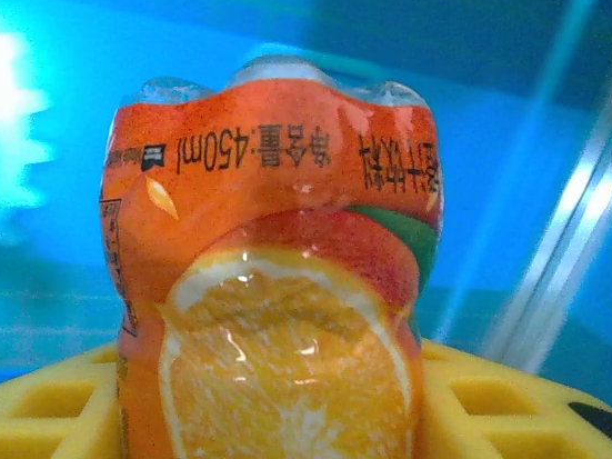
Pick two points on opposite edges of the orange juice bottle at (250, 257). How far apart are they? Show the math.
Real span ≈ 5.3 cm
Endpoints: (107, 257), (432, 257)
Span in the image = 432 − 107 = 325 px
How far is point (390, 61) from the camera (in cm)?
33.0
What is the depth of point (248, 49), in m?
0.306
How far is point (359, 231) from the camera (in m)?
0.064
